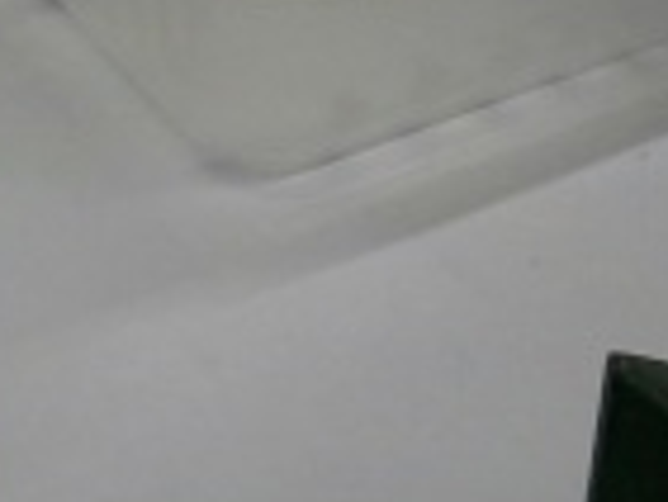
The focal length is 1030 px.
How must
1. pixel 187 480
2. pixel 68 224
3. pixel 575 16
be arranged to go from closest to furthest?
pixel 187 480 < pixel 68 224 < pixel 575 16

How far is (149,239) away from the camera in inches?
8.98

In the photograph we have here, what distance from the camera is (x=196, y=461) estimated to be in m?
0.184

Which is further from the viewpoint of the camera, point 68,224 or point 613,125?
point 613,125

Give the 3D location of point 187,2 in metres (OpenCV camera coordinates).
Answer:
(-0.031, -0.051, 0.215)

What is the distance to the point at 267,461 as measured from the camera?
186mm

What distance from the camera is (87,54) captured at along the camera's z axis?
11.05 inches

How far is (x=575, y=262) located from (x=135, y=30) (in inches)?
4.54

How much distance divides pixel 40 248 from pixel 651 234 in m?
0.140

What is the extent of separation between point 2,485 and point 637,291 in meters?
0.142

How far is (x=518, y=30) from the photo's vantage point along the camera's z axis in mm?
266

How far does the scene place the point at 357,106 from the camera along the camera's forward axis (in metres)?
0.249

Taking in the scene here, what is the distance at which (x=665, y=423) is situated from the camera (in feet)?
0.306

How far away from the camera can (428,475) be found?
0.189 m

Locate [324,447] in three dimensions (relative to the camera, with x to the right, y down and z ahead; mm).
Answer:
(-2, 37, 191)

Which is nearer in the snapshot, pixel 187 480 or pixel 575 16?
pixel 187 480

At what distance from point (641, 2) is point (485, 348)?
0.123 m

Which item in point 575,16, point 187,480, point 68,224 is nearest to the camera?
point 187,480

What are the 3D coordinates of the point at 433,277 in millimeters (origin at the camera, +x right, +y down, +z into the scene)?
(21, 6, 230)

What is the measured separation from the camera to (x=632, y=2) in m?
0.289

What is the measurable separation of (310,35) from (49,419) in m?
0.097

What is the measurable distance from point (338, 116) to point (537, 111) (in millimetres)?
63
